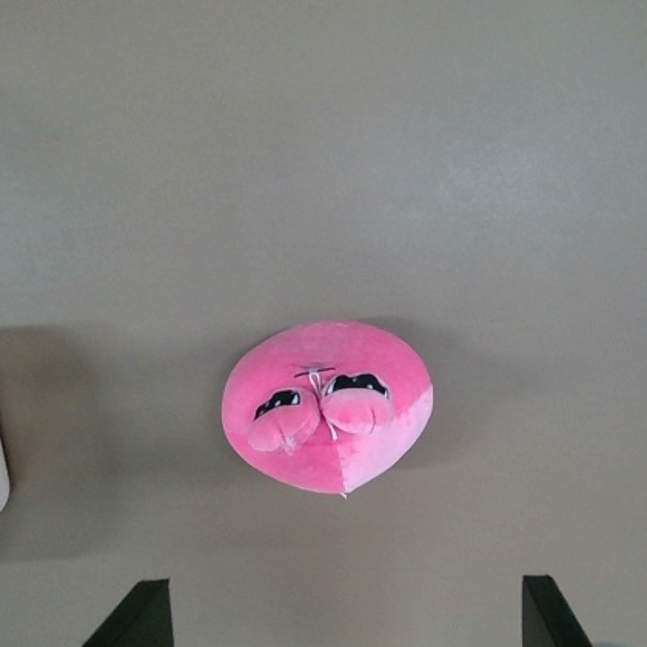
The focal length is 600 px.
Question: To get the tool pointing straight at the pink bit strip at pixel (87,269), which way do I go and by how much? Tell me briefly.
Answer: I can't tell, because I don't see any pink bit strip.

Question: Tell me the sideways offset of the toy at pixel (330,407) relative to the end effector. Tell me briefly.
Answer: About 0.028 m left, I think.

